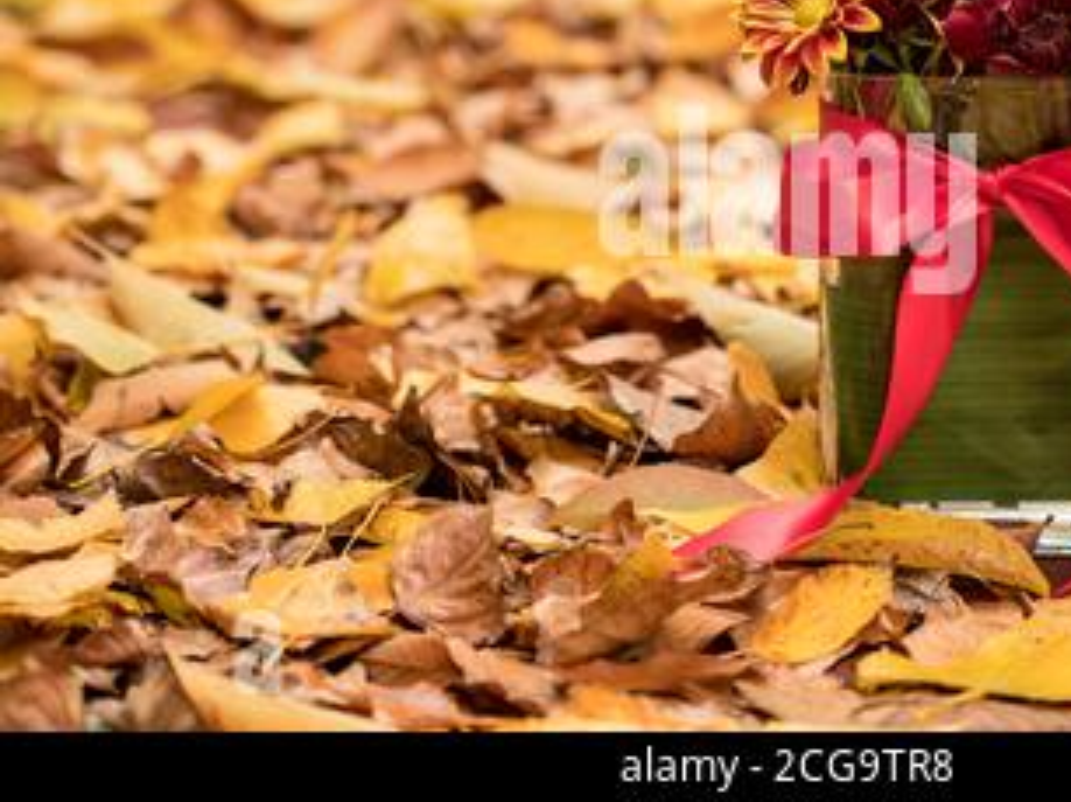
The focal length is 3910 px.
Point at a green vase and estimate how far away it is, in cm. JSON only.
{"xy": [1016, 330], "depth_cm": 109.8}
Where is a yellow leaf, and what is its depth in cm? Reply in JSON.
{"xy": [1023, 670], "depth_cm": 101.7}
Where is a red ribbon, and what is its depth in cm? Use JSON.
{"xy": [1065, 236], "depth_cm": 108.1}
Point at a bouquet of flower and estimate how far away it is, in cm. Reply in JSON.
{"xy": [1034, 176], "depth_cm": 108.1}
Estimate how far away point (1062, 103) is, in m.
1.08
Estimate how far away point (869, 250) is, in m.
1.08
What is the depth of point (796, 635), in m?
1.05
